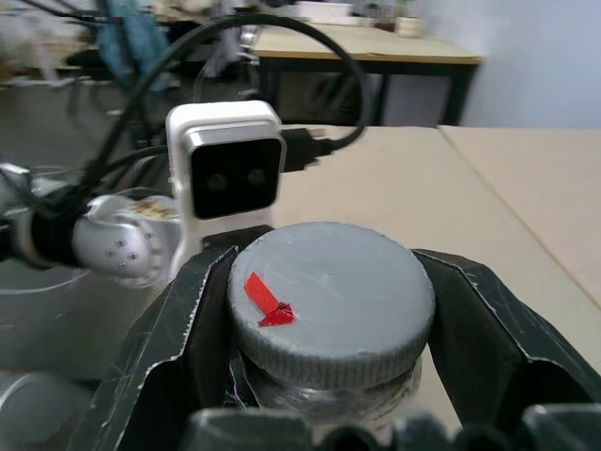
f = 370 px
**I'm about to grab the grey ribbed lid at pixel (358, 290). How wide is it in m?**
0.044 m.

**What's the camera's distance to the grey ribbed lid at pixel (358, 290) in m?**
0.082 m.

